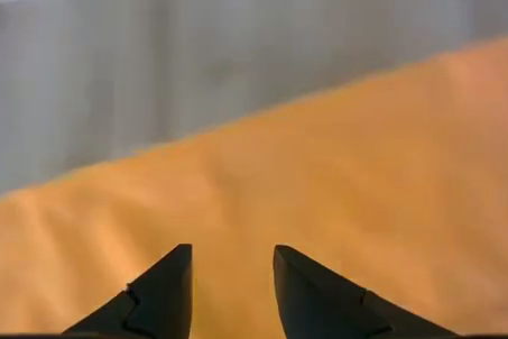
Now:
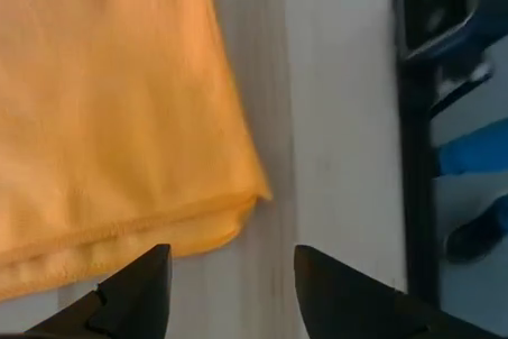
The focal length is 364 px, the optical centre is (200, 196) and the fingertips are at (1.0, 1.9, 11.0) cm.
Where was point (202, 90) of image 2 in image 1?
out of view
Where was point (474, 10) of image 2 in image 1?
out of view
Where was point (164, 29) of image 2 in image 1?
[506, 102]
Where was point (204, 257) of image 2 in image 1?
out of view
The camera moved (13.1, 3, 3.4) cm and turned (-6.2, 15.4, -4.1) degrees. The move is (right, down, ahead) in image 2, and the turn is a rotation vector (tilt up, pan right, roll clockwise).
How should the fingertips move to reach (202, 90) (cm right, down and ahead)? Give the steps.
Match in image 1: out of view, so can't triangulate
Estimated depth: about 19.4 cm
Right of the camera = (x - centre x) * depth / focal length = (202 - 200) * 19.4 / 364 = 0.1 cm
Down from the camera = (y - centre y) * depth / focal length = (90 - 196) * 19.4 / 364 = -5.6 cm
From the fingertips = (right, down, depth) - fingertips = (0.1, -5.6, 19.4) - (1.0, 1.9, 11.0) = (-0.9, -7.5, 8.4) cm
Between the fingers? no
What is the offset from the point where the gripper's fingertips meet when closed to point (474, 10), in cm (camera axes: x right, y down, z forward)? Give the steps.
Match in image 1: out of view, so can't triangulate
Estimated depth: about 16.0 cm
Right of the camera: about 12.2 cm
Down from the camera: about -8.3 cm
From the fingertips = (right, down, depth) - fingertips = (12.2, -8.3, 16.0) - (1.0, 1.9, 11.0) = (11.2, -10.2, 5.0) cm
Between the fingers? no
